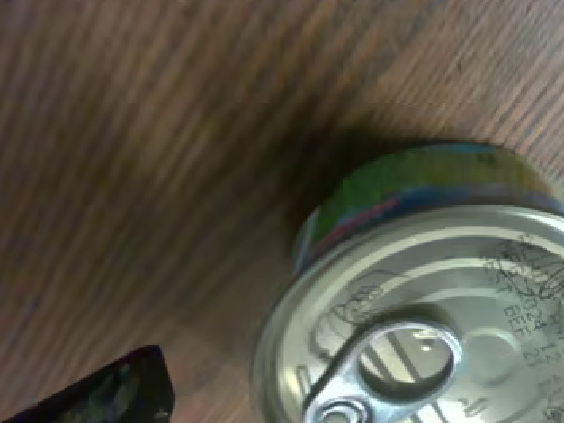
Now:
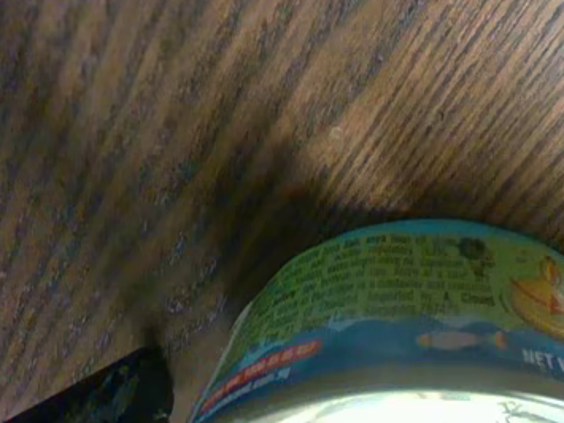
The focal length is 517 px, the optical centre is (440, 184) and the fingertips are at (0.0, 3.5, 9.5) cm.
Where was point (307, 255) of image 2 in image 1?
[365, 169]
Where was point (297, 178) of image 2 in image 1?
[353, 116]
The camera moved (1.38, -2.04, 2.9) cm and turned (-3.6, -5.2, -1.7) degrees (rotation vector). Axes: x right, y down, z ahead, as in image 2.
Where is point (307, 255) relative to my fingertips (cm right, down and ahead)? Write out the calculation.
Match in image 1: (365, 169)
Lens distortion: small
Corrected for the turn = (365, 169) rotated by (3.6, 5.2, 1.7) degrees = (413, 135)
Disparity in y = 135 - 255 = -120 px
Pixels from centre = 135 - 184 = -49 px
Depth = (focal length * move down - pixels from centre * move ahead) / disparity = (517 * (-2.04) - (-49) * 2.9) / (-120) = (-1054.68 - (-142.1)) / (-120) = -912.58 / (-120) = 7.6 cm
Right of the camera = (x - centre x) * depth / focal length = (307 - 440) * 7.6 / 517 = -2.0 cm
Down from the camera = (y - centre y) * depth / focal length = (255 - 184) * 7.6 / 517 = 1.0 cm
Offset = (right, down, depth) - fingertips = (-2.0, 1.0, 7.6) - (0.0, 3.5, 9.5) = (-2.0, -2.5, -1.9) cm
Between the fingers? no
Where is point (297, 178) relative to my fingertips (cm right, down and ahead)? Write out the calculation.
Match in image 1: (353, 116)
Lens distortion: small
Corrected for the turn = (353, 116) rotated by (3.6, 5.2, 1.7) degrees = (403, 82)
Disparity in x = 403 - 297 = 106 px
Pixels from centre = 403 - 440 = -37 px
Depth = (focal length * move right - pixels from centre * move ahead) / disparity = (517 * 1.38 - (-37) * 2.9) / 106 = (713.46 - (-107.3)) / 106 = 820.76 / 106 = 7.7 cm
Right of the camera = (x - centre x) * depth / focal length = (297 - 440) * 7.7 / 517 = -2.1 cm
Down from the camera = (y - centre y) * depth / focal length = (178 - 184) * 7.7 / 517 = -0.1 cm
Offset = (right, down, depth) - fingertips = (-2.1, -0.1, 7.7) - (0.0, 3.5, 9.5) = (-2.1, -3.6, -1.8) cm
Between the fingers? no
